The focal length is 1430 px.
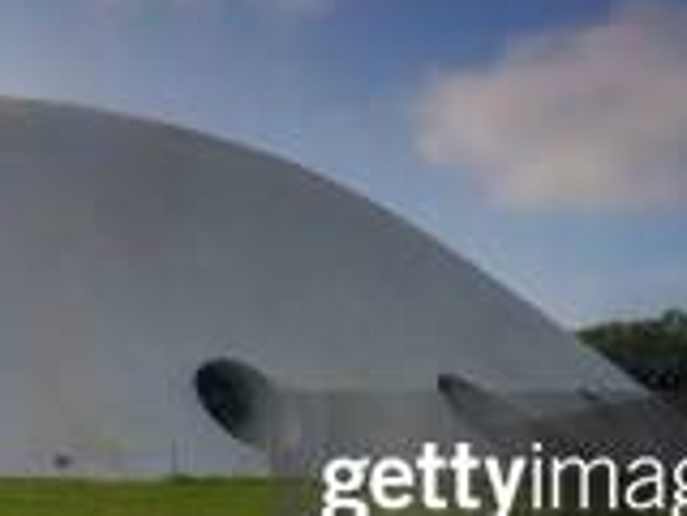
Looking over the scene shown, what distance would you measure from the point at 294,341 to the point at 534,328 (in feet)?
26.2

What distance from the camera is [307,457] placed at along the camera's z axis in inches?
979

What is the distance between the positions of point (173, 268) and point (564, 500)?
69.1 feet

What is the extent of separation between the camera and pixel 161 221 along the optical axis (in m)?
31.0

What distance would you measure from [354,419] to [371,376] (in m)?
1.35

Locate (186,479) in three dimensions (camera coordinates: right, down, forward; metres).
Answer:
(-2.52, 3.55, 22.90)

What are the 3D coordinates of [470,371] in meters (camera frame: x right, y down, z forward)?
(2.43, 2.32, 30.05)

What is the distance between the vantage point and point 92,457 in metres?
24.2

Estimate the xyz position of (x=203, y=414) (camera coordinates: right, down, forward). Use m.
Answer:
(-2.51, 2.81, 25.69)

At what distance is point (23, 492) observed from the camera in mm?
19164

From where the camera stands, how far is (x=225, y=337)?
90.5 feet

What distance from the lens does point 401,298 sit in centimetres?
3181

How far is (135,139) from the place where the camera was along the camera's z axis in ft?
116

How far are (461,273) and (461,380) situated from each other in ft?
20.6

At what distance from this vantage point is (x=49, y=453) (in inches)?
946

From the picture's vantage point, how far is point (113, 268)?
2875 centimetres

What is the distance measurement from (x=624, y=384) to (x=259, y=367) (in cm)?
1134

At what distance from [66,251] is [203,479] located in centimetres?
766
